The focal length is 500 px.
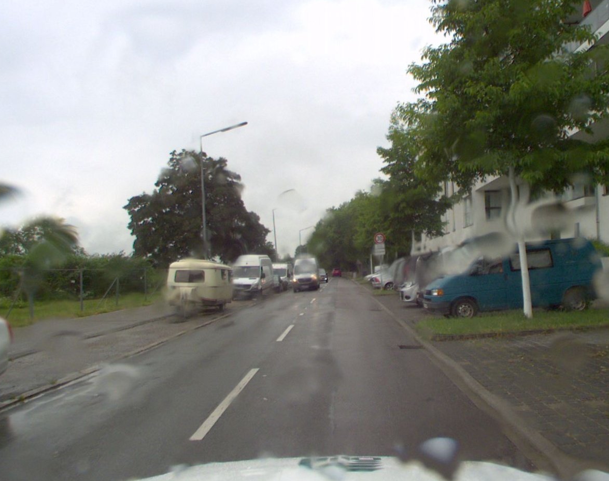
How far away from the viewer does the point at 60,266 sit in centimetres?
3427

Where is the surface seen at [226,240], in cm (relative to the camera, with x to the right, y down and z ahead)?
(-925, 8, 6101)

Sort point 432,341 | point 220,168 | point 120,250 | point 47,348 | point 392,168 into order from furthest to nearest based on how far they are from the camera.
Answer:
point 220,168
point 120,250
point 392,168
point 47,348
point 432,341

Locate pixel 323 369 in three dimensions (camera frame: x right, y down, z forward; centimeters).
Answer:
(29, 190, 736)

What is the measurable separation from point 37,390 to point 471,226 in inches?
1327

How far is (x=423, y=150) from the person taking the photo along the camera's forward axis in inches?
523

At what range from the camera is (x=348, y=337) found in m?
10.8

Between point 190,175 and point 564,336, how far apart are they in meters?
59.2

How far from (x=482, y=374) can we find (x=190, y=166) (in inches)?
2482

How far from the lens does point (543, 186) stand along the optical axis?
9975 millimetres

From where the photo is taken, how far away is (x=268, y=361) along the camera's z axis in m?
8.30

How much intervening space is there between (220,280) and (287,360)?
12846mm

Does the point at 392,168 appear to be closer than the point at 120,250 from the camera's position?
Yes

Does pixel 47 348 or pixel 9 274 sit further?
pixel 9 274

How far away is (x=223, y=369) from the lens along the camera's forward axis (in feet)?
25.6

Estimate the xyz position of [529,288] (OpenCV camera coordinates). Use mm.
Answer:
(5776, 1223, 12482)

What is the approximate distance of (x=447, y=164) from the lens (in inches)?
478

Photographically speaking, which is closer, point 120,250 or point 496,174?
point 496,174

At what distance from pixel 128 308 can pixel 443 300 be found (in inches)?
638

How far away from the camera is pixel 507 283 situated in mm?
12499

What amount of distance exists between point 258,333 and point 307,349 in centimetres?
309

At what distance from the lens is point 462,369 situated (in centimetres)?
694

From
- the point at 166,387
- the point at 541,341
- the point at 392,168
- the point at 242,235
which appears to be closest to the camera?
the point at 166,387
